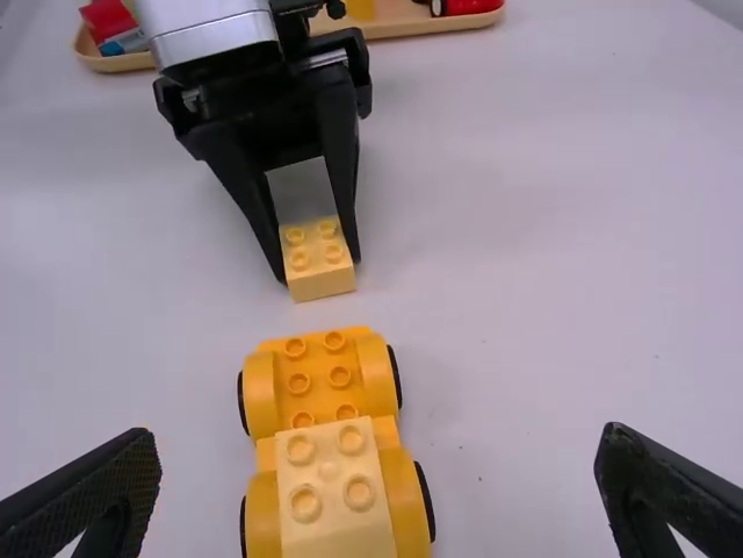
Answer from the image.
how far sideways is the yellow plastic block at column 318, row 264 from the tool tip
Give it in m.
0.027 metres to the left.
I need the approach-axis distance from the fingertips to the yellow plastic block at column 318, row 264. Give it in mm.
Approximately 129 millimetres.
